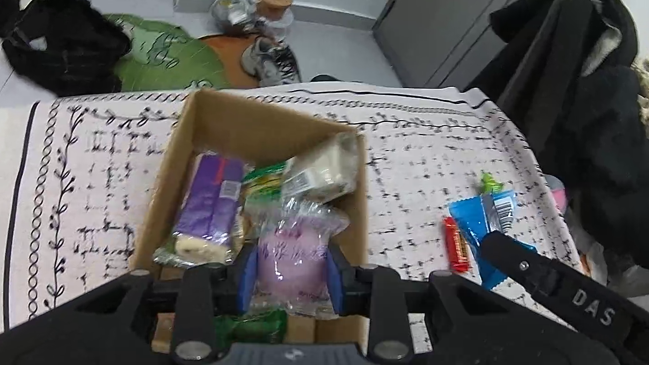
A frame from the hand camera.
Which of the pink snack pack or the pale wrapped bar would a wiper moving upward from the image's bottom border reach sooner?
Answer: The pink snack pack
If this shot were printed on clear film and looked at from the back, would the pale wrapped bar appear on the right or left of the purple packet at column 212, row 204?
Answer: Left
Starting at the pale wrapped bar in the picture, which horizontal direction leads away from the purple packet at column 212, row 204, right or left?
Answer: Right
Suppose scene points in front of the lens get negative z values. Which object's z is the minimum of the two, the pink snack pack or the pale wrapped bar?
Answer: The pale wrapped bar
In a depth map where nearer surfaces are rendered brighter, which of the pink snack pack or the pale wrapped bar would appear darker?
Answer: The pale wrapped bar
